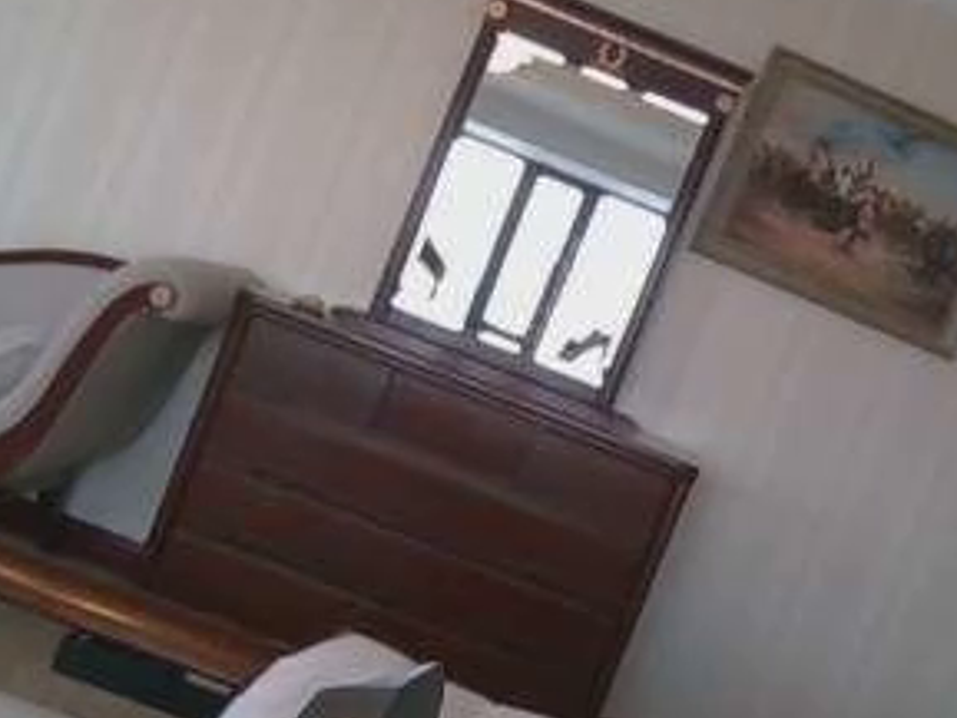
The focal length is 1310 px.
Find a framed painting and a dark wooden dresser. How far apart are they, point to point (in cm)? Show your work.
Framed painting: at (856, 200), depth ≈ 363.3 cm
Dark wooden dresser: at (379, 488), depth ≈ 311.1 cm
Offset across the image ≈ 142.8 cm
Depth offset = 363.3 - 311.1 = 52.2 cm
Straight-line distance = √(offset across the image² + depth offset²) = √(142.8² + 52.2²) = 152.0 cm
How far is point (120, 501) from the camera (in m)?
3.50
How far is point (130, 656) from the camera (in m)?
2.92
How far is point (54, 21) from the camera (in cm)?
344.1
